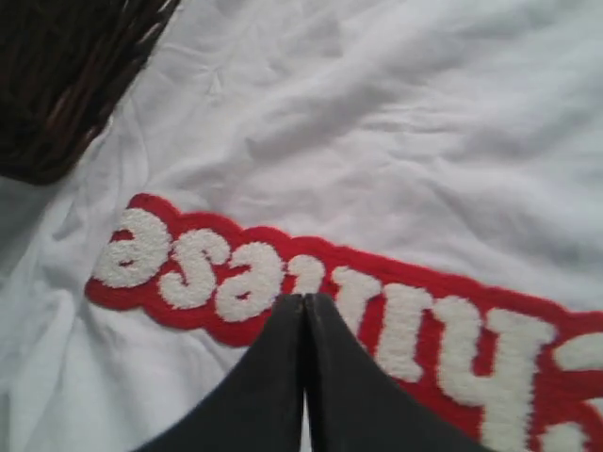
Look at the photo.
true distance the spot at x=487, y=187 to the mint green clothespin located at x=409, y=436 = No mint green clothespin visible.
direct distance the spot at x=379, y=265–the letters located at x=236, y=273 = 7.8 centimeters.
